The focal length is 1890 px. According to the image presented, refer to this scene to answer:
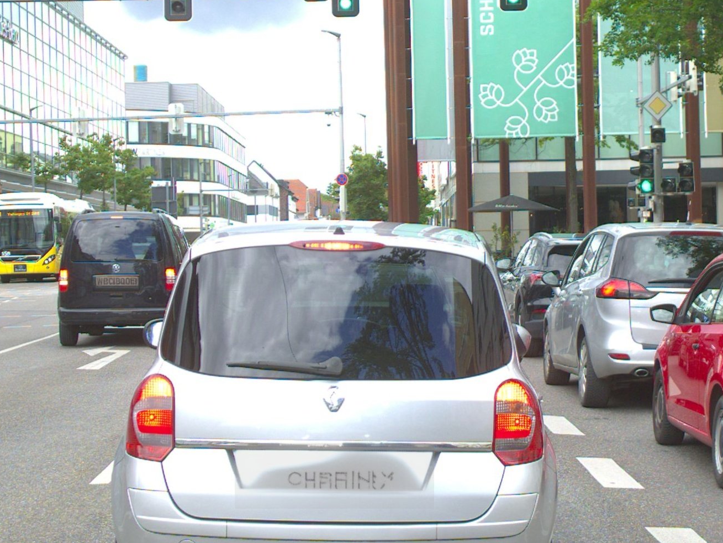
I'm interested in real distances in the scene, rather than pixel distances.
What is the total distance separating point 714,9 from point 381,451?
19.1m

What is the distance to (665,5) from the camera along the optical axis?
86.2 feet

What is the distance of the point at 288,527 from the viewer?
6.65 meters

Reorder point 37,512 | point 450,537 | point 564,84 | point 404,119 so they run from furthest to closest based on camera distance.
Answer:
point 404,119 → point 564,84 → point 37,512 → point 450,537

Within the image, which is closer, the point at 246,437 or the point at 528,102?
the point at 246,437

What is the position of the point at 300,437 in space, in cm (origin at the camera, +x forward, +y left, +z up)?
(669, 22, -58)

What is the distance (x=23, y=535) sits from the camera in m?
9.61

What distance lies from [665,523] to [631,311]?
614cm

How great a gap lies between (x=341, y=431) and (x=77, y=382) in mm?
12684

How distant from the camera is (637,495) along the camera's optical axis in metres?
11.2

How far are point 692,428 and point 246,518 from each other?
23.0 feet

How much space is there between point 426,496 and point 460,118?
58.5 m

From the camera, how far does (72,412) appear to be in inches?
634

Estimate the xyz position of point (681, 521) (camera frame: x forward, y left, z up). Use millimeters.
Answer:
(10266, -1738, -1349)

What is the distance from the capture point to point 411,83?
212ft

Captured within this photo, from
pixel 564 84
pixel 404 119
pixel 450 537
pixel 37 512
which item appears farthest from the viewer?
pixel 404 119

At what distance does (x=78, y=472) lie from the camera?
475 inches

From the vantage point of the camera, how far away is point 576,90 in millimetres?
64712

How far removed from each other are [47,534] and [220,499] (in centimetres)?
302

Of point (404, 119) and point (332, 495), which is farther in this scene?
point (404, 119)

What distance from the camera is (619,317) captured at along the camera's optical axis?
53.4 ft

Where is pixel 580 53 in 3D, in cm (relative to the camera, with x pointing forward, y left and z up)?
(6473, -749, 741)

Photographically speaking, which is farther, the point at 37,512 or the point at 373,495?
the point at 37,512
